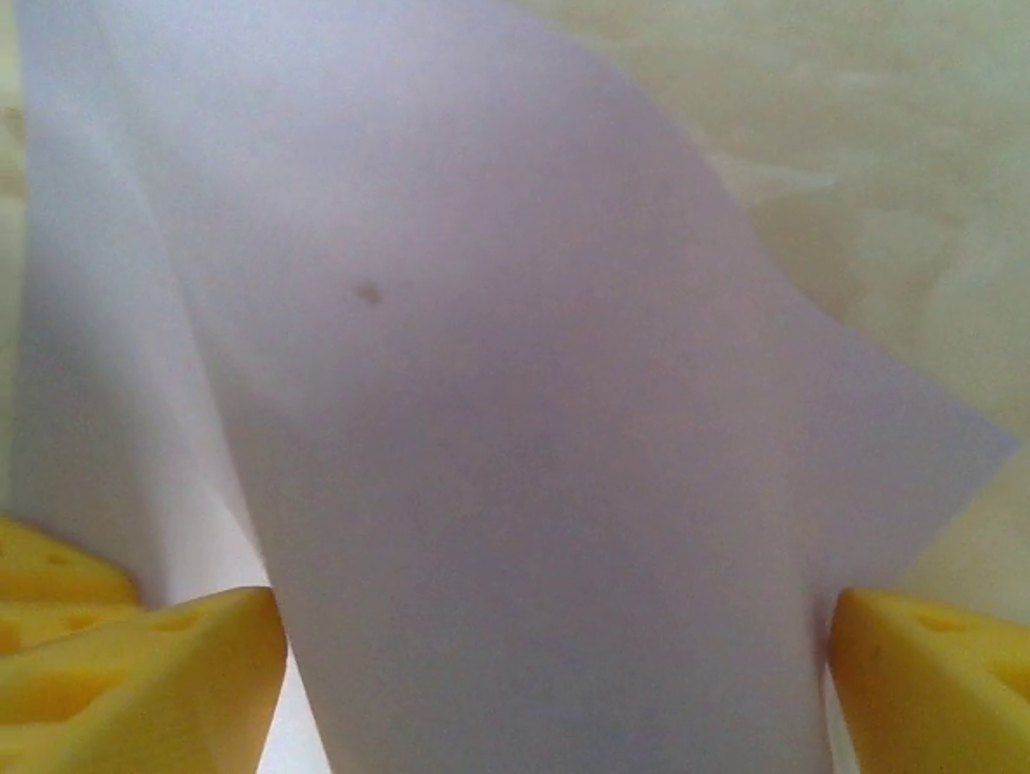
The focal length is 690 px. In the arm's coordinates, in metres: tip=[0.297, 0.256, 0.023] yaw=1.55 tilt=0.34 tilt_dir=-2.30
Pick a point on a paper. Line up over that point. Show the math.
Paper: pixel (399, 306)
Where the gripper would land: (579, 578)
Gap right in the picture ≈ -0.028 m
Gap up in the picture ≈ 0.040 m
Picture right, in the arm's axes = (cos(yaw), sin(yaw)) = (cos(1.55), sin(1.55)) = (0.021, 1.000)
Picture up, in the arm's axes = (-sin(yaw), cos(yaw)) = (-1.000, 0.021)
Move = gap right × picture right + gap up × picture up = -0.028 × (0.021, 1.000) + 0.040 × (-1.000, 0.021) = (-0.041, -0.027) m
Goal = tip + move = (0.297, 0.256) + (-0.041, -0.027) = (0.256, 0.229) m
Distance to move = √((-0.041)² + (-0.027)²) = 0.049 m
Lined up to begin with (within 0.02 m)? 0.049 ≥ 0.02, so no
